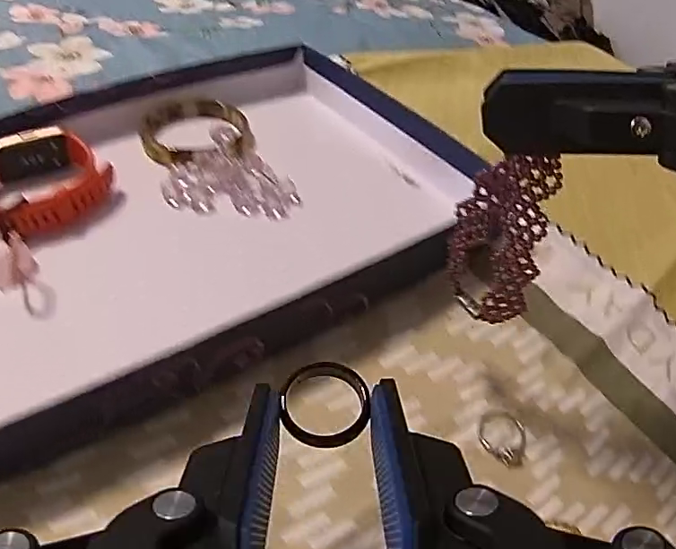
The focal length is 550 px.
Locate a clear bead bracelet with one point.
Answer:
(231, 191)

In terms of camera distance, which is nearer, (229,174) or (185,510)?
(185,510)

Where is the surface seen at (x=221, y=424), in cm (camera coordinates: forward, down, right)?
(18.3, 5.2, -4.0)

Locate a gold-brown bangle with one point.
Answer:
(195,132)

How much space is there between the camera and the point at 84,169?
266 mm

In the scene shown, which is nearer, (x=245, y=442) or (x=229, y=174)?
(x=245, y=442)

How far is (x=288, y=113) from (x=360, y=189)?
0.283 feet

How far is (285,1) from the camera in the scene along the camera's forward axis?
0.79 meters

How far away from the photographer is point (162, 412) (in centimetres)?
18.1

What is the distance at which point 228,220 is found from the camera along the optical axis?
0.26 meters

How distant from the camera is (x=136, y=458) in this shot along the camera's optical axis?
168 mm

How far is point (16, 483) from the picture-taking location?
0.15m

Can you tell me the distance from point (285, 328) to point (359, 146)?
0.523 ft

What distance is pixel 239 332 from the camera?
17.7 cm

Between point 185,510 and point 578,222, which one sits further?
point 578,222

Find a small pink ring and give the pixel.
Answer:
(21, 276)

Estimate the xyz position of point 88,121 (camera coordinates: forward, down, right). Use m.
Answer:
(0.280, -0.086, -0.140)

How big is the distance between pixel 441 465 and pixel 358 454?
92 mm

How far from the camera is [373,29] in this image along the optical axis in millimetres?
705

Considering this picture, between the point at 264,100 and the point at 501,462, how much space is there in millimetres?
263

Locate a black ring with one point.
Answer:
(325, 415)

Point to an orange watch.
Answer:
(43, 186)

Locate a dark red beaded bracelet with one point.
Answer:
(505, 235)
